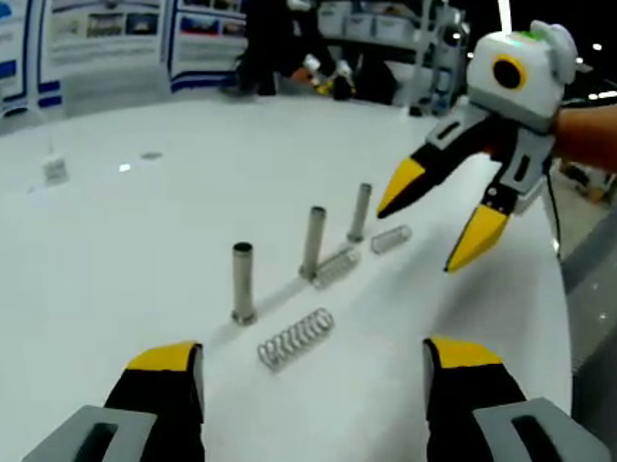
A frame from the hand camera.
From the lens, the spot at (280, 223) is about 30.8 cm away.
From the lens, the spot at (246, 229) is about 29.0 cm away.
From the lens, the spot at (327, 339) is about 18.9 cm away.
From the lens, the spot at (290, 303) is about 21.4 cm away.
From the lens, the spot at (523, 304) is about 22.6 cm away.
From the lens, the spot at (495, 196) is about 17.0 cm away.
